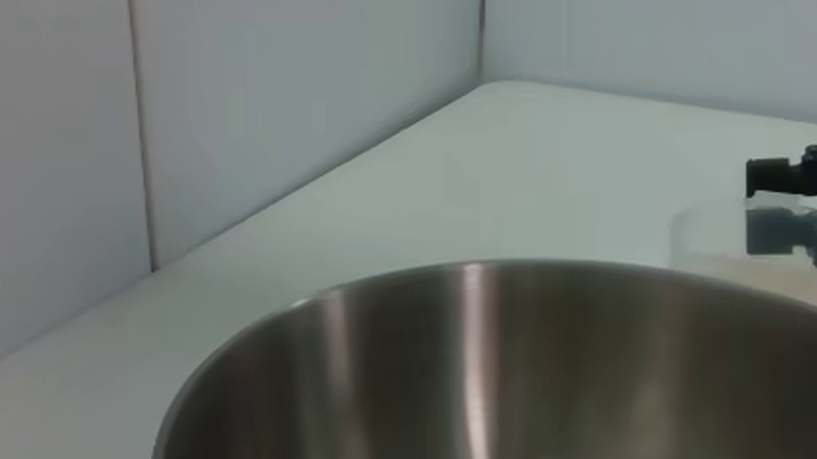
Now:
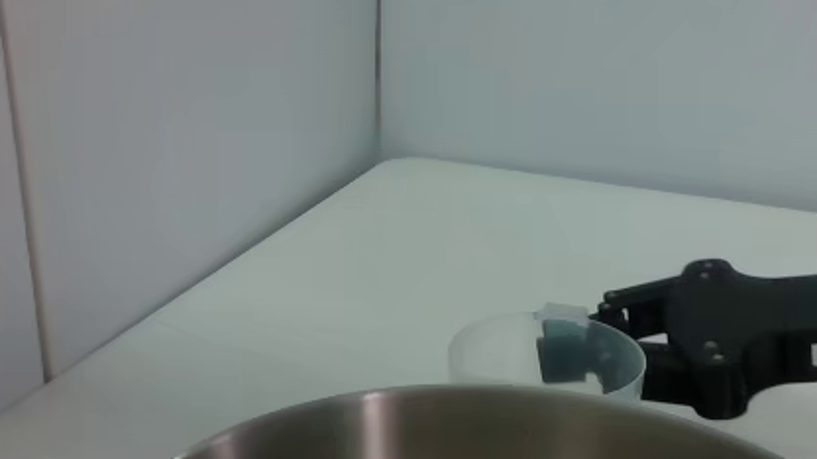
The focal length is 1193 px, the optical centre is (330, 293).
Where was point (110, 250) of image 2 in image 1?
[219, 148]
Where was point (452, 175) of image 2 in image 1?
[550, 101]
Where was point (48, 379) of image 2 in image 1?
[154, 268]
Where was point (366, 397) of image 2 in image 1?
[466, 267]
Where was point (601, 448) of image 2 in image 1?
[693, 325]
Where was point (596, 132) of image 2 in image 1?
[697, 60]
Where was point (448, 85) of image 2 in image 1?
[550, 11]
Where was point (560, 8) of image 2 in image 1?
out of view
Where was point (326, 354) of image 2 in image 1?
[422, 256]
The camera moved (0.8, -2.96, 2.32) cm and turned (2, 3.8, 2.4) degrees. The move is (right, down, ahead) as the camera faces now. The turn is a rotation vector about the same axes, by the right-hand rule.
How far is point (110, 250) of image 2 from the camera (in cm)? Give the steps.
In image 1: (219, 148)
Lens distortion: small
Corrected for the turn = (219, 148) rotated by (-2, -3.8, -2.4) degrees = (134, 195)
Disparity in y = 195 - 250 = -55 px
Pixels from centre = 195 - 293 = -98 px
Depth = (focal length × move down - pixels from centre × move ahead) / disparity = (1193 × (-2.96) - (-98) × 2.32) / (-55) = (-3531.28 - (-227.36)) / (-55) = -3303.92 / (-55) = 60.1 cm
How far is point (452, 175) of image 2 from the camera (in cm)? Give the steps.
In image 1: (550, 101)
Lens distortion: small
Corrected for the turn = (550, 101) rotated by (-2, -3.8, -2.4) degrees = (461, 138)
Disparity in y = 138 - 175 = -37 px
Pixels from centre = 138 - 293 = -155 px
Depth = (focal length × move down - pixels from centre × move ahead) / disparity = (1193 × (-2.96) - (-155) × 2.32) / (-37) = (-3531.28 - (-359.6)) / (-37) = -3171.68 / (-37) = 85.7 cm
